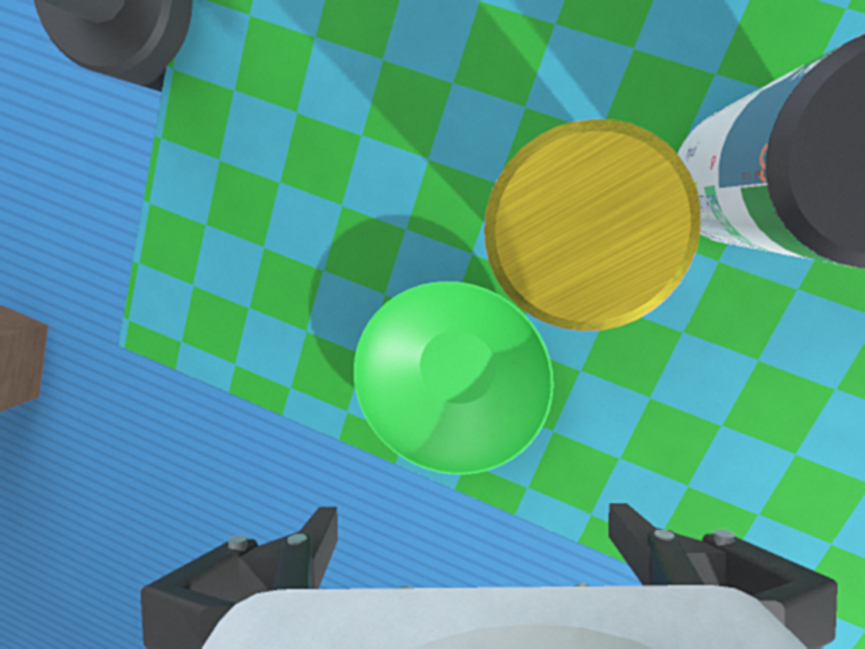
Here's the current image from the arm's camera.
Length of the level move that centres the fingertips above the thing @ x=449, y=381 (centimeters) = 2.8
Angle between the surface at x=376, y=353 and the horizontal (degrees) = 42
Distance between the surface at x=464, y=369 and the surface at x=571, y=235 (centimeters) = 15.5
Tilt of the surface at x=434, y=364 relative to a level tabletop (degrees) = 0
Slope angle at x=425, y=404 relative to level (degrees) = 30
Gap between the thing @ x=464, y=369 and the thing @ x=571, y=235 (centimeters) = 1.6
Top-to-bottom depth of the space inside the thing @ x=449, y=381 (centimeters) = 2.6
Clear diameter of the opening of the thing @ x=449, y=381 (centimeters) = 10.7
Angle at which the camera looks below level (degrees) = 73
